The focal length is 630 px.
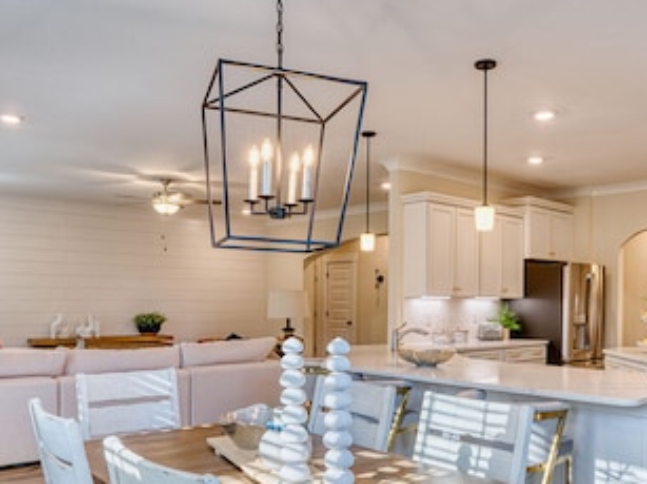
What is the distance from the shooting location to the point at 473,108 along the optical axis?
4.50 metres

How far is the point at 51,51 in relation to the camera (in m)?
3.72

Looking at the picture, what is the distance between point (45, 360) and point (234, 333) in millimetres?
5046

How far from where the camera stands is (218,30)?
3.36 meters

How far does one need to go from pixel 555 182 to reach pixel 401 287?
241cm

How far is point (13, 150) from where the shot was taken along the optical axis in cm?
608

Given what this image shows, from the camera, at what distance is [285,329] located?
996 cm

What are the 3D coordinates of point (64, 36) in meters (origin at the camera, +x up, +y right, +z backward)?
(1.06, -1.36, -3.51)

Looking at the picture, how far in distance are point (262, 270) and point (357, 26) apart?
737cm

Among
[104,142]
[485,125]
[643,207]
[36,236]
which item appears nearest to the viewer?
[485,125]

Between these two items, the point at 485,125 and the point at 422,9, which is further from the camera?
the point at 485,125

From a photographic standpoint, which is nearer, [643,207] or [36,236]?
[643,207]

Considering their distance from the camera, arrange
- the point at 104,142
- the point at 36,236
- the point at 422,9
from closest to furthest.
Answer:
the point at 422,9 → the point at 104,142 → the point at 36,236

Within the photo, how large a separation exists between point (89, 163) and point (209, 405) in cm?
287

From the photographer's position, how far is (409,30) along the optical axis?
328 centimetres

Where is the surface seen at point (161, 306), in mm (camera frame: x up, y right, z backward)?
(-971, -2350, -9212)

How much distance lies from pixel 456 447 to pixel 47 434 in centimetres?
132

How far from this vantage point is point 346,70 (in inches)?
153

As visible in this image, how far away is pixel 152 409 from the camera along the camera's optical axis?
2.76 metres

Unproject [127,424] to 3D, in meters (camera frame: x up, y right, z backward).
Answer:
(-0.80, -0.84, -2.68)

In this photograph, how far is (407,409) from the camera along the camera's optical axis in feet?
11.3

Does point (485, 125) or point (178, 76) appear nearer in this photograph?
point (178, 76)

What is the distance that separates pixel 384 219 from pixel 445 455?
6617 mm
